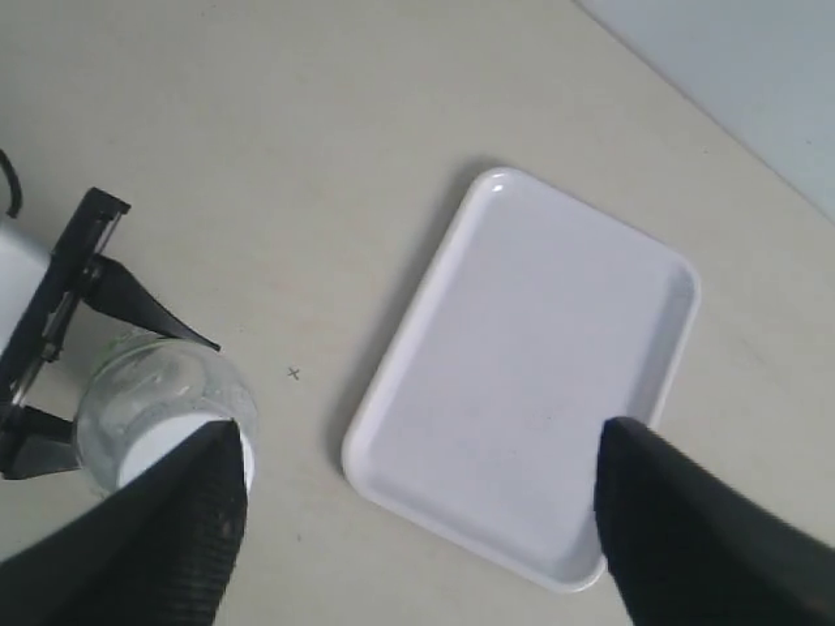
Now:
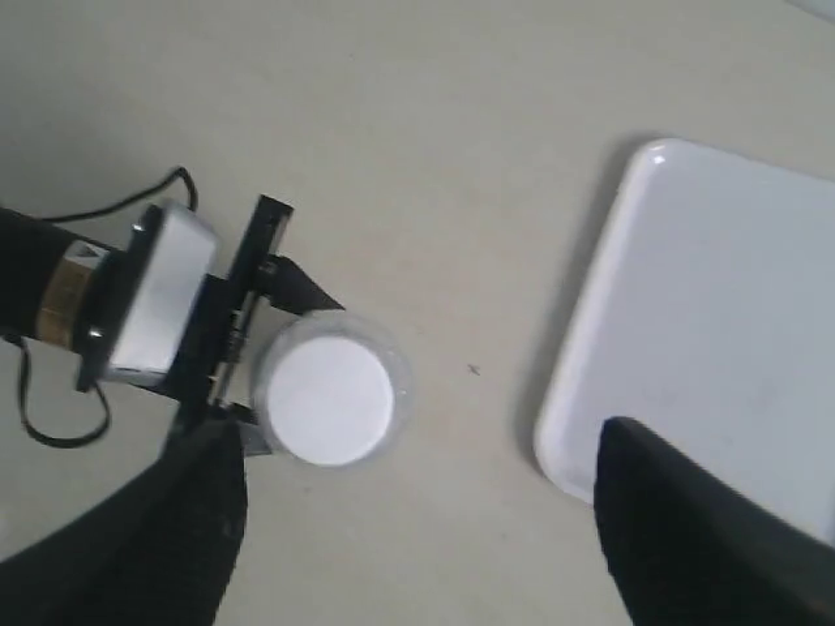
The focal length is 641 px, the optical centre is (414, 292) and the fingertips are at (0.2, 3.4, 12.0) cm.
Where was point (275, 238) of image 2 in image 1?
[104, 236]
